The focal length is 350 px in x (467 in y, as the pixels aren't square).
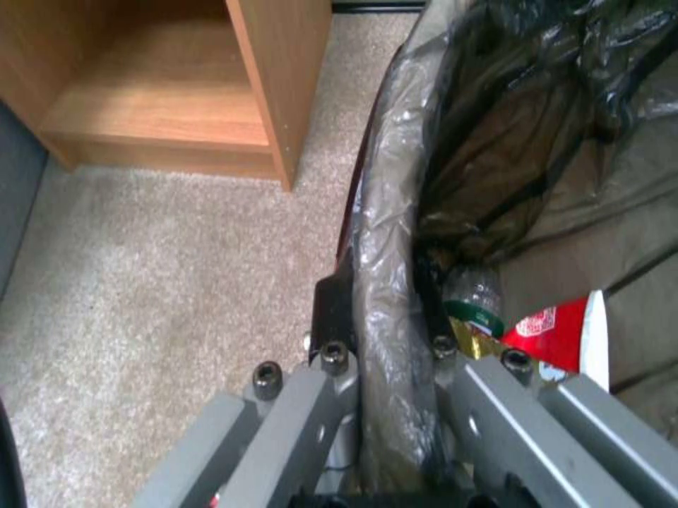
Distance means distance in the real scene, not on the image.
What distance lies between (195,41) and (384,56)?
310 mm

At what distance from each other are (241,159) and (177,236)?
12.6 centimetres

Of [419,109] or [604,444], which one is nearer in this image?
[604,444]

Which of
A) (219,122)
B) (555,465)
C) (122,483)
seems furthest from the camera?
(219,122)

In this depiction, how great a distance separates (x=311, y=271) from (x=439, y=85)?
35.6 cm

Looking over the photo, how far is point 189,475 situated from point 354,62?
1.933 feet

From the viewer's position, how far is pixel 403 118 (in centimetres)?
11.2

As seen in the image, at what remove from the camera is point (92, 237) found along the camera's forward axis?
20.34 inches

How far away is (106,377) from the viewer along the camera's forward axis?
439mm

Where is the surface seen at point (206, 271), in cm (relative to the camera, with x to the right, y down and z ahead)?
(-18.2, 1.4, 48.0)

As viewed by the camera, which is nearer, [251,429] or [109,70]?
[251,429]

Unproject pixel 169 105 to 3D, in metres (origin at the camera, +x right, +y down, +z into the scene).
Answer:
(-0.247, -0.169, 0.505)

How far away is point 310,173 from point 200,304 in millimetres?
210

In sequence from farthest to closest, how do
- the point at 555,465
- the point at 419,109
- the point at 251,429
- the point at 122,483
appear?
1. the point at 122,483
2. the point at 419,109
3. the point at 251,429
4. the point at 555,465

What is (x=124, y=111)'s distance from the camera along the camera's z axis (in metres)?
0.510

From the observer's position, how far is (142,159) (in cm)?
54.0

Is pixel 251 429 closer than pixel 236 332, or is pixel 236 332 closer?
pixel 251 429

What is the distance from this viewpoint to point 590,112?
0.626 ft

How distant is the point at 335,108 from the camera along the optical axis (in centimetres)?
55.6

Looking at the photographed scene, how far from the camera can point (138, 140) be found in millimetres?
493

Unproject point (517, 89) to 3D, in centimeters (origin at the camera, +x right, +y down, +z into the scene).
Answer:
(9.3, -6.6, 17.7)

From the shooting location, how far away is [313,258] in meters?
0.468
